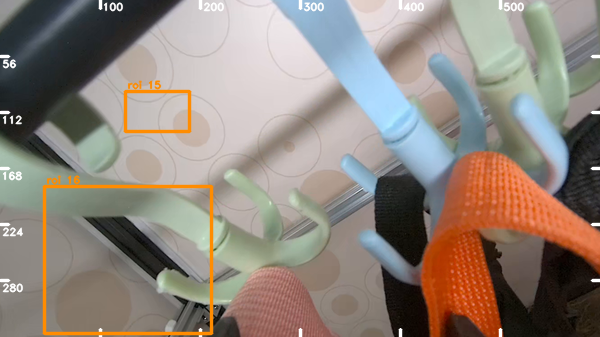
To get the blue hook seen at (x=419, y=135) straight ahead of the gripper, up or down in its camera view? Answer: Up
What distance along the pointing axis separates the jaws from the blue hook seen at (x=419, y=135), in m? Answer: 0.021 meters
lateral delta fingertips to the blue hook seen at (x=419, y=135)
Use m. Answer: Right: 0.023 meters
